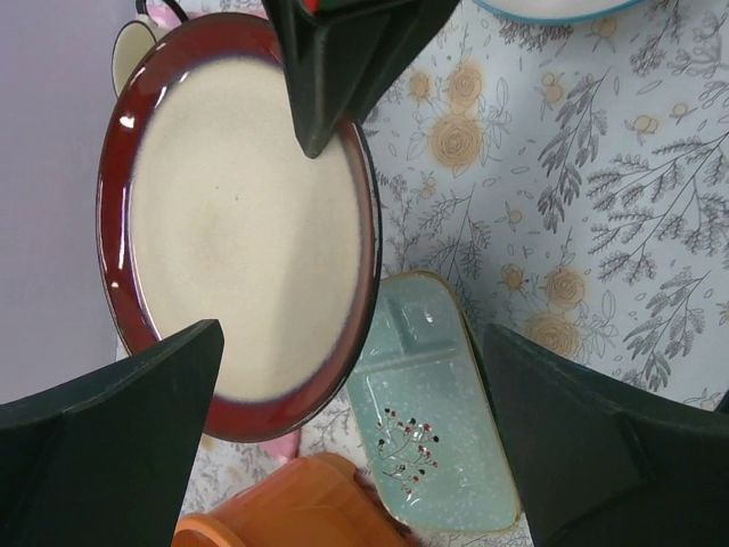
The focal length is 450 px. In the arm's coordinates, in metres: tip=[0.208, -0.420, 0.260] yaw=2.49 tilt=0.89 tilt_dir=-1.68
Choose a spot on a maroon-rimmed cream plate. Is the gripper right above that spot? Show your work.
Maroon-rimmed cream plate: pixel (216, 37)
Spot straight below the gripper: (519, 262)
Error right in the image ≈ -0.091 m
Error up in the image ≈ 0.118 m
Image right, in the arm's axes = (cos(yaw), sin(yaw)) = (cos(2.49), sin(2.49)) = (-0.795, 0.606)
Image up, in the arm's axes = (-sin(yaw), cos(yaw)) = (-0.606, -0.795)
Move = error right · image right + error up · image up = -0.091 · (-0.795, 0.606) + 0.118 · (-0.606, -0.795) = (0.001, -0.149) m
New position = tip + move = (0.208, -0.420) + (0.001, -0.149) = (0.209, -0.569) m
Distance to move = √(0.001² + (-0.149)²) = 0.149 m
Lined up (within 0.02 m)? 0.149 ≥ 0.02, so no
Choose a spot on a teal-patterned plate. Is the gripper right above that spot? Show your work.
Teal-patterned plate: pixel (441, 473)
Spot straight below the gripper: (519, 262)
Error right in the image ≈ -0.051 m
Error up in the image ≈ -0.186 m
Image right, in the arm's axes = (cos(yaw), sin(yaw)) = (cos(2.49), sin(2.49)) = (-0.795, 0.606)
Image up, in the arm's axes = (-sin(yaw), cos(yaw)) = (-0.606, -0.795)
Move = error right · image right + error up · image up = -0.051 · (-0.795, 0.606) + (-0.186) · (-0.606, -0.795) = (0.153, 0.117) m
New position = tip + move = (0.208, -0.420) + (0.153, 0.117) = (0.361, -0.303) m
Distance to move = √(0.153² + 0.117²) = 0.193 m
Lined up (within 0.02 m)? 0.193 ≥ 0.02, so no
